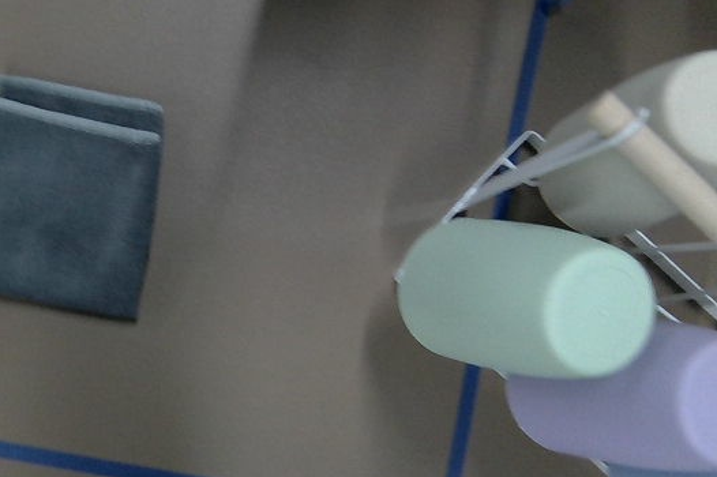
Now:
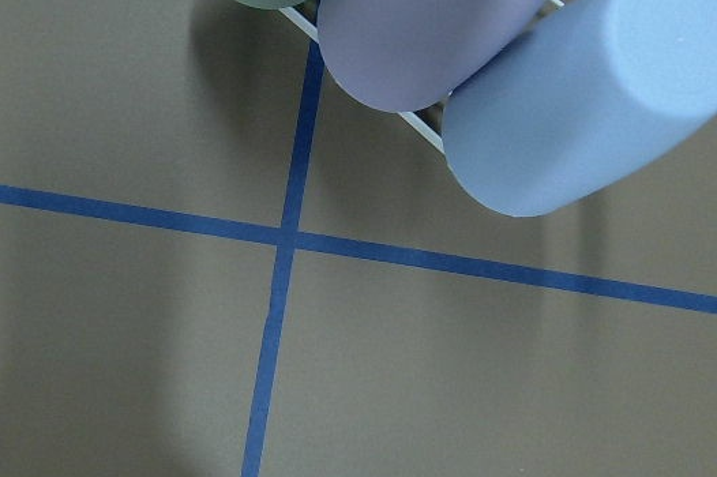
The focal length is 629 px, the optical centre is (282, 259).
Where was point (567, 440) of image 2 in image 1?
out of view
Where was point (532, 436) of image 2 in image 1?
out of view
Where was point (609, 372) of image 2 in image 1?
out of view
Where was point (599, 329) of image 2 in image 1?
out of view
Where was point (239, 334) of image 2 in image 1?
out of view
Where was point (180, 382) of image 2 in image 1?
out of view
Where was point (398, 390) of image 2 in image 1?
out of view
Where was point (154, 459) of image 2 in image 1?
out of view
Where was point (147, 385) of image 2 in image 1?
out of view
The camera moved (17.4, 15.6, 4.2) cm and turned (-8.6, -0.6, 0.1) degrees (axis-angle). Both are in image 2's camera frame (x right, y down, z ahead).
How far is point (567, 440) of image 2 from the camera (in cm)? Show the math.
In image 1: out of view, so can't triangulate
Depth ≈ 37.3 cm
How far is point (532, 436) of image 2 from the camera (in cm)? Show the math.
In image 1: out of view, so can't triangulate
Depth ≈ 37.2 cm
